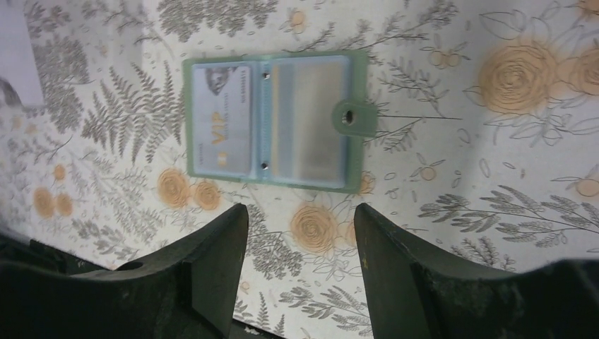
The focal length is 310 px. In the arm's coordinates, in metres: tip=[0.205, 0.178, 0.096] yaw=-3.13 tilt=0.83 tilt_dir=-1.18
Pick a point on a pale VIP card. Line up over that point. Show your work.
Pale VIP card: at (221, 145)
Going straight down, the gripper lands at: (345, 184)
Offset right in the picture ≈ -0.106 m
Offset up in the picture ≈ 0.029 m
Picture right, in the arm's axes = (cos(yaw), sin(yaw)) = (cos(-3.13), sin(-3.13)) = (-1.000, -0.012)
Picture up, in the arm's axes = (-sin(yaw), cos(yaw)) = (0.012, -1.000)
Move = offset right × picture right + offset up × picture up = -0.106 × (-1.000, -0.012) + 0.029 × (0.012, -1.000) = (0.106, -0.028) m
Target = tip + move = (0.205, 0.178) + (0.106, -0.028) = (0.311, 0.150) m
Length of the move = √(0.106² + (-0.028)²) = 0.110 m
Already lined up (within 0.02 m)? 0.110 ≥ 0.02, so no
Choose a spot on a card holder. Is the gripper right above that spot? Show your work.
Card holder: at (281, 116)
Going straight down, the gripper lands at: (345, 184)
Offset right in the picture ≈ -0.048 m
Offset up in the picture ≈ 0.051 m
Picture right, in the arm's axes = (cos(yaw), sin(yaw)) = (cos(-3.13), sin(-3.13)) = (-1.000, -0.012)
Picture up, in the arm's axes = (-sin(yaw), cos(yaw)) = (0.012, -1.000)
Move = offset right × picture right + offset up × picture up = -0.048 × (-1.000, -0.012) + 0.051 × (0.012, -1.000) = (0.049, -0.050) m
Target = tip + move = (0.205, 0.178) + (0.049, -0.050) = (0.254, 0.128) m
Length of the move = √(0.049² + (-0.050)²) = 0.070 m
Lined up (within 0.02 m)? 0.070 ≥ 0.02, so no
